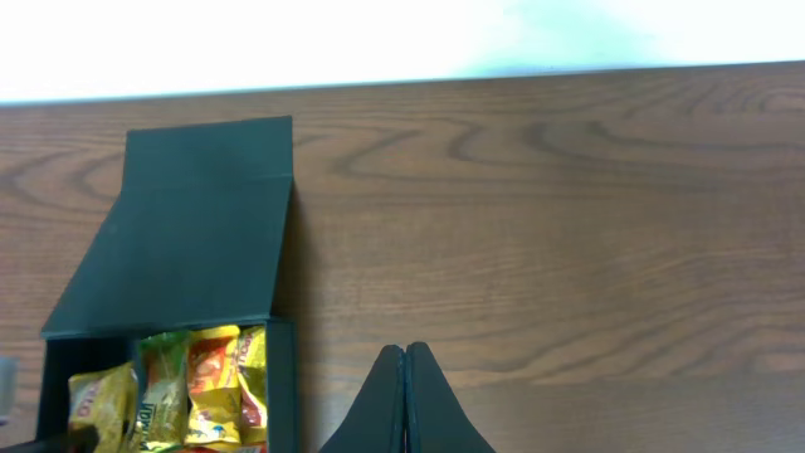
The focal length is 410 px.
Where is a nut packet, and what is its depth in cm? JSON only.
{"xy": [214, 388], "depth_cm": 37.1}
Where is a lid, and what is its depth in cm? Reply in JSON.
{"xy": [177, 271], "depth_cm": 38.6}
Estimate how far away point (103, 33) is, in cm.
42.2
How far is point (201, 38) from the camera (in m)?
0.433
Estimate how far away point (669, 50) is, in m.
0.475
